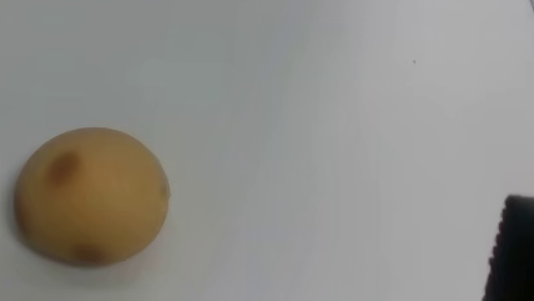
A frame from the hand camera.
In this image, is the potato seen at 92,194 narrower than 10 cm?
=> yes
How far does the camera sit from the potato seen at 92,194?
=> The potato seen at 92,194 sits about 35 cm away.
